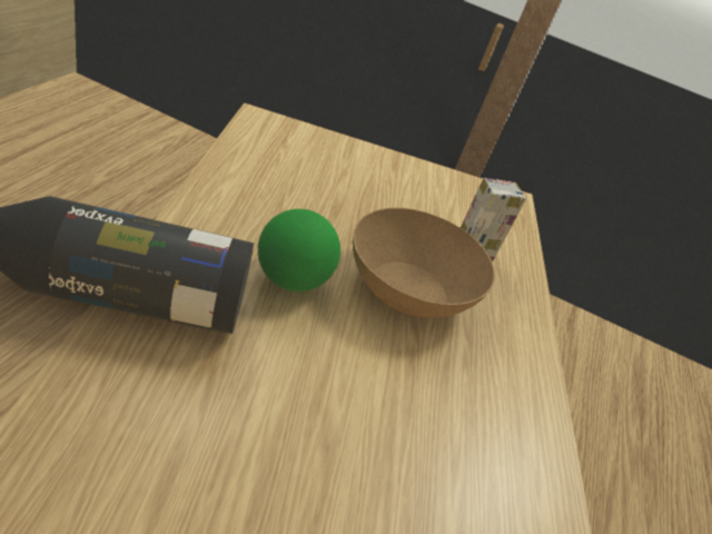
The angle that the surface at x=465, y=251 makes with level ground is 65 deg.
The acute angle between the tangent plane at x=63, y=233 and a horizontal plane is 30 deg.
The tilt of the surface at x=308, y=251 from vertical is 38 deg.
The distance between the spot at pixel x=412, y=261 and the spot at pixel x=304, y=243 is 6 inches.
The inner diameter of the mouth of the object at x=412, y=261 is 5 inches.
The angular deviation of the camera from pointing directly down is 52 deg.
